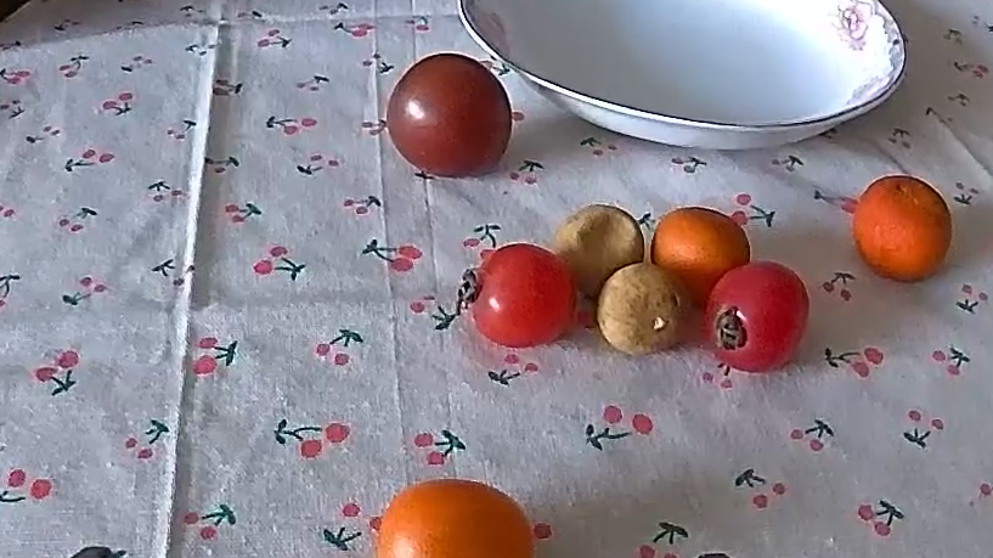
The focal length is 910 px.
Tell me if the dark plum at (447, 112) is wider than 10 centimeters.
No.

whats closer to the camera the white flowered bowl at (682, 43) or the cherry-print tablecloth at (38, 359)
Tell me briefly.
That's the cherry-print tablecloth.

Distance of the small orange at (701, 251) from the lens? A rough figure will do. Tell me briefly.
Roughly 25 centimeters from the viewpoint.

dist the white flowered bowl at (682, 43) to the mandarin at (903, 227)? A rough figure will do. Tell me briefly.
Straight line: 15 centimeters.

